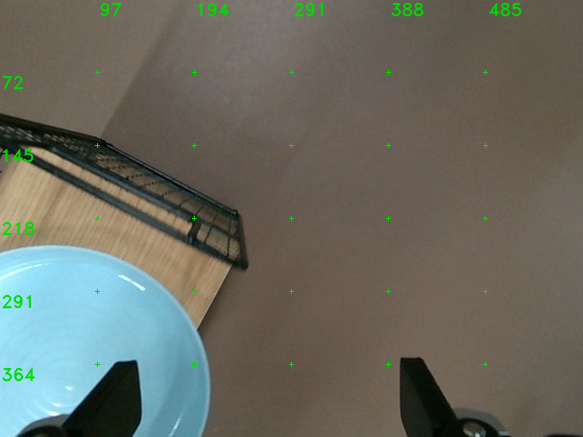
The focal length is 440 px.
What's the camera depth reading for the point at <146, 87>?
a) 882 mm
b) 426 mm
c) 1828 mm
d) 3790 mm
b)
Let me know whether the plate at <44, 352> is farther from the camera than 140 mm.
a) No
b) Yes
b)
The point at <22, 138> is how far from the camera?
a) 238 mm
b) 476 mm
a)
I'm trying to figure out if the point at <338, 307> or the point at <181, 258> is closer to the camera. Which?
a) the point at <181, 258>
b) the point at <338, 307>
a)
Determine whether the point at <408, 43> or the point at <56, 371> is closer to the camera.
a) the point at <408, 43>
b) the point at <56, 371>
b)
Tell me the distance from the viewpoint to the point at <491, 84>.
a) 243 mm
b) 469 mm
b)
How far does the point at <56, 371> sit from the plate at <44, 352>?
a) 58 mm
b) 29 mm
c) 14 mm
c)
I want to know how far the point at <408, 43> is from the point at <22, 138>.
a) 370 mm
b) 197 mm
a)
